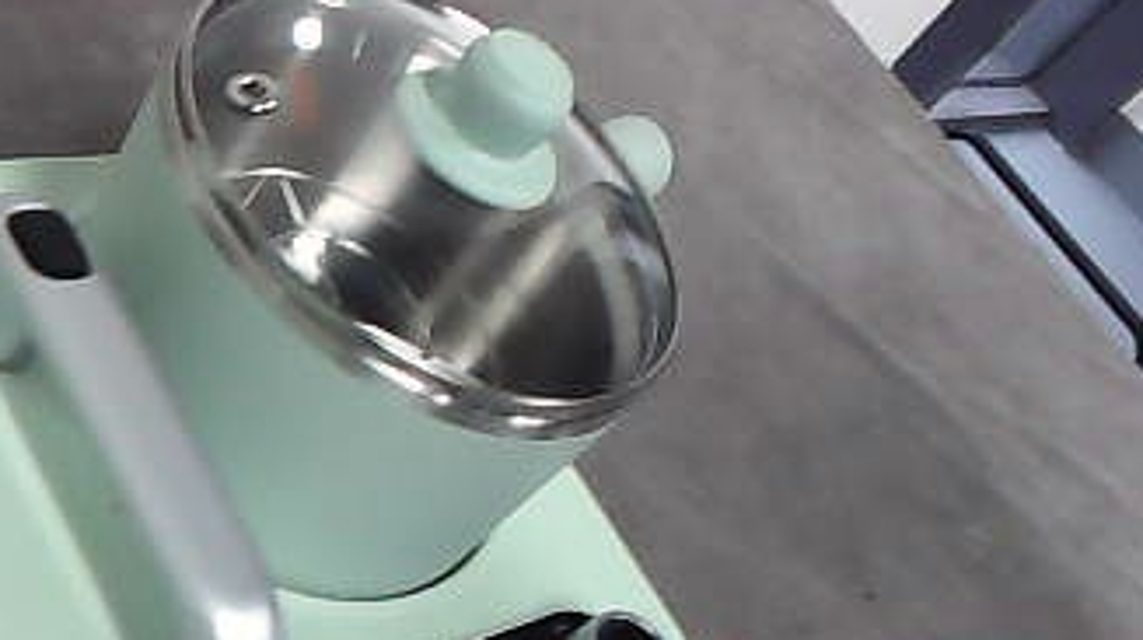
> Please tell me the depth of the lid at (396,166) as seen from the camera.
Around 42.3cm.
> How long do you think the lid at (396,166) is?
Roughly 15.3cm.
